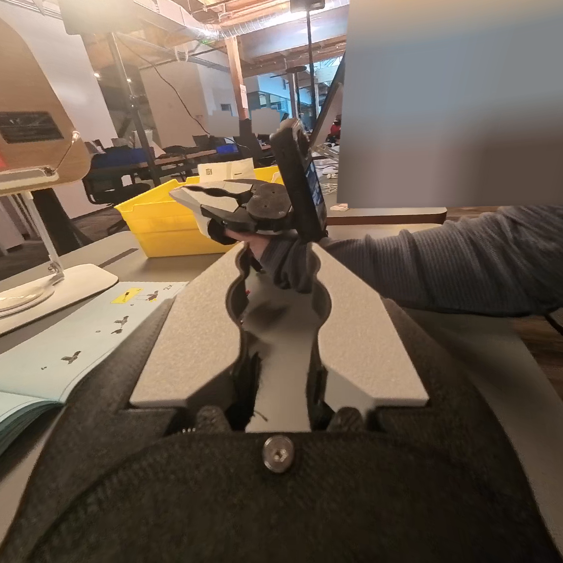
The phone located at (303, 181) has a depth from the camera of 9.9 inches.
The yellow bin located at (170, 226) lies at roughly 17.5 inches from the camera.
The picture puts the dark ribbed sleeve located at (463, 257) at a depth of 9.6 inches.
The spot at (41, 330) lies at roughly 12.7 inches from the camera.
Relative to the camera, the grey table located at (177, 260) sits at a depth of 18.5 inches.
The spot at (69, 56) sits 165.8 inches from the camera.
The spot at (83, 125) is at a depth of 174.8 inches.
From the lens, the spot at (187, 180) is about 24.5 inches away.
